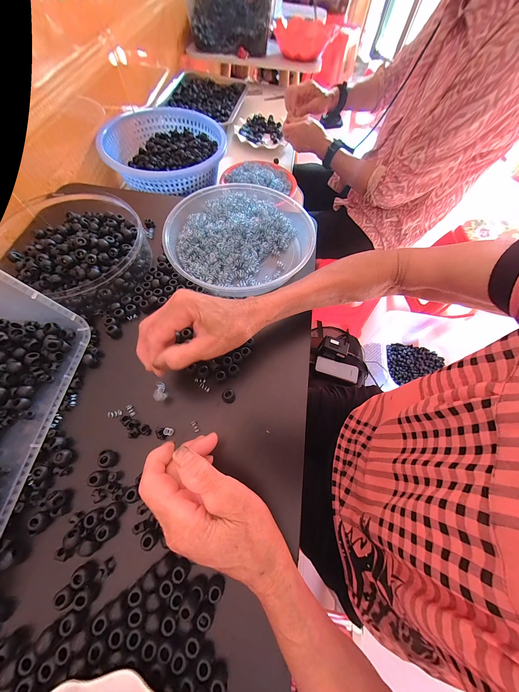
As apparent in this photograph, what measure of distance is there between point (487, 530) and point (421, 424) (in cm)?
12.3

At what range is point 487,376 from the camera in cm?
23.2

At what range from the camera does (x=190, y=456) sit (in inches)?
7.26

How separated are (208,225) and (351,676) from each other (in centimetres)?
51.8

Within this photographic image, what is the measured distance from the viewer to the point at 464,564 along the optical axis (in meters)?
0.177

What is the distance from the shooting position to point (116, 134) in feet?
1.759

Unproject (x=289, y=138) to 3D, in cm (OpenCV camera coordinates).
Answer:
(8.5, -59.4, 65.5)

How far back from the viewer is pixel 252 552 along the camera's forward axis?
0.535ft

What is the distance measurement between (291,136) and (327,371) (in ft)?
2.241

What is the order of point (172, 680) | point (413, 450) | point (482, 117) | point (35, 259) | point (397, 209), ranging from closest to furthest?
point (172, 680) < point (413, 450) < point (35, 259) < point (482, 117) < point (397, 209)

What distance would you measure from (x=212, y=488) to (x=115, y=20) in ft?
5.111

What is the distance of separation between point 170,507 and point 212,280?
29.0 centimetres

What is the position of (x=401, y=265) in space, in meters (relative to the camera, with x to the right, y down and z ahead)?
(0.178, -0.102, 0.288)

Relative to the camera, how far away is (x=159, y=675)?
0.184 m

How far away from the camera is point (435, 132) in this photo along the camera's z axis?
1.514 feet

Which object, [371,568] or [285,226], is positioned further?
[285,226]

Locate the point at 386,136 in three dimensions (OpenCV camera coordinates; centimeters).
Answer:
(35.4, -58.6, 64.0)

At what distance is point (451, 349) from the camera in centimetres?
113.1

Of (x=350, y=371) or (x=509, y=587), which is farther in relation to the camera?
(x=350, y=371)

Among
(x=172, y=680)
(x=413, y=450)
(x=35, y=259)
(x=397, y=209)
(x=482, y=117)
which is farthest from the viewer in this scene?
(x=397, y=209)

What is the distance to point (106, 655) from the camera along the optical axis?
186mm

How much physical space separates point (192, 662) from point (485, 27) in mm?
880

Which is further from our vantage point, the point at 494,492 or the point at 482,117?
the point at 482,117
